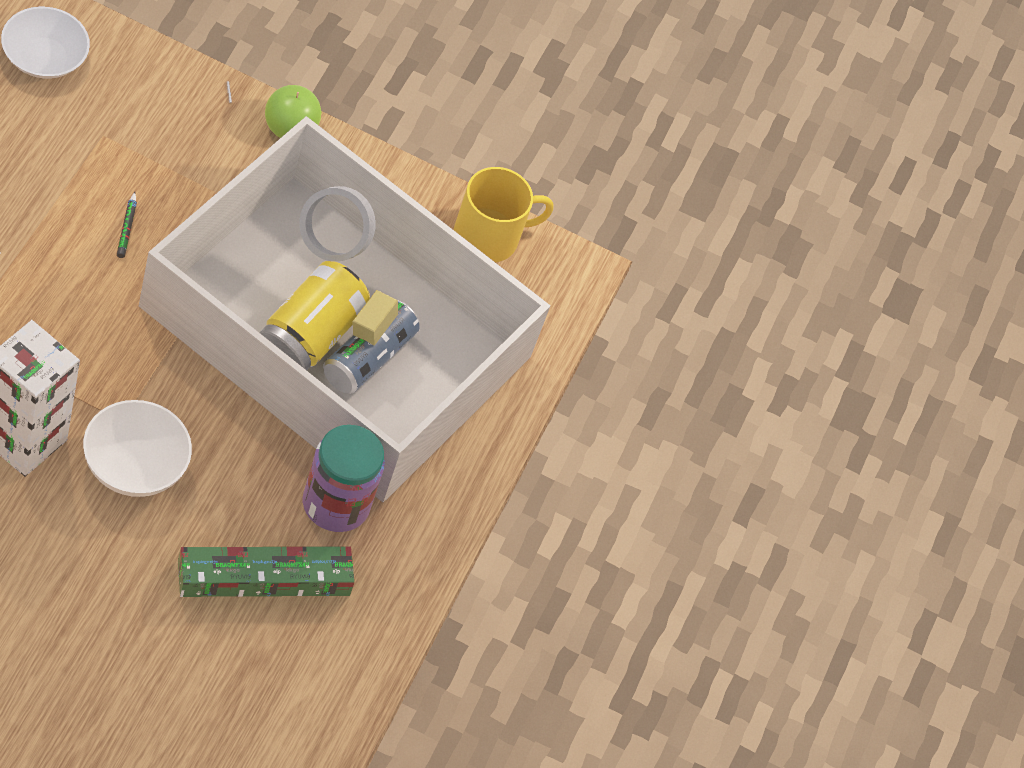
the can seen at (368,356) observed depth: 378 cm
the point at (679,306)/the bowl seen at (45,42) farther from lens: The point at (679,306)
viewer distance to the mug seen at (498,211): 400 cm
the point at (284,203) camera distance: 393 cm
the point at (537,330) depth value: 382 cm
